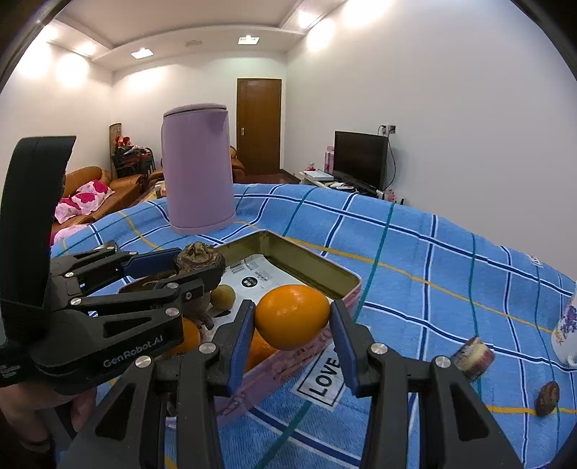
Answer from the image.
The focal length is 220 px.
Comparing how far the spot at pixel (227, 86) and the spot at pixel (356, 152) are from the camera, the nearer is the spot at pixel (356, 152).
The spot at pixel (446, 228) is more remote from the camera than the spot at pixel (331, 359) by 118 millimetres.
The range from the camera to the spot at pixel (317, 342) is 162 millimetres.
Seen from the camera, the spot at pixel (446, 267) lies at a depth of 267 millimetres.
Seen from the camera, the spot at pixel (445, 279) lies at a depth of 257 millimetres.
